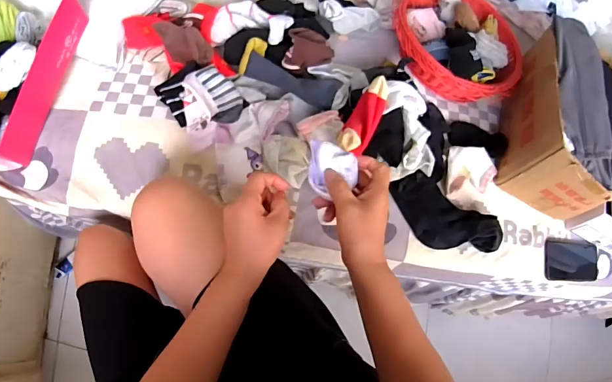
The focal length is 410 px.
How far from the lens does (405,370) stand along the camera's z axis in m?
0.377

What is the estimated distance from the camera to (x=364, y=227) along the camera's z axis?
0.425 m

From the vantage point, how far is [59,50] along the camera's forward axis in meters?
0.543

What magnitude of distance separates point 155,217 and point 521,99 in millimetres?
664

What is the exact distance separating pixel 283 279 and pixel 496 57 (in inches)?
23.18

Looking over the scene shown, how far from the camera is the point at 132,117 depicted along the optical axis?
24.23 inches

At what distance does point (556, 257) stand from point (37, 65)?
1240 millimetres

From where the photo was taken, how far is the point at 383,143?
2.044 feet

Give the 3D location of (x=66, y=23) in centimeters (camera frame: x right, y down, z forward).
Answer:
(-38.0, -28.0, 53.2)

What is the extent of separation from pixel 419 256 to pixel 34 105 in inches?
26.32

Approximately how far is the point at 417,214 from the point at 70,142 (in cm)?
58.1

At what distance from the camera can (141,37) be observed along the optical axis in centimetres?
63.7

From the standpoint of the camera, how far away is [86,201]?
1.893 ft

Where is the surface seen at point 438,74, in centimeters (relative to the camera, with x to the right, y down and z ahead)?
(23.7, -20.4, 66.7)

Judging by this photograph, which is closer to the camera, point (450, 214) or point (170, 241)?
point (170, 241)

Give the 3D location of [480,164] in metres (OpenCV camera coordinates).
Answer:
(0.320, -0.049, 0.687)

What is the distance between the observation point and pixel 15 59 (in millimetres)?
467

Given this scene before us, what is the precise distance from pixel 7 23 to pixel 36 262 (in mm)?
535

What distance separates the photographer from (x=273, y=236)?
439 mm

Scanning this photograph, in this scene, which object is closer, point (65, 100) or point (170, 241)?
point (170, 241)
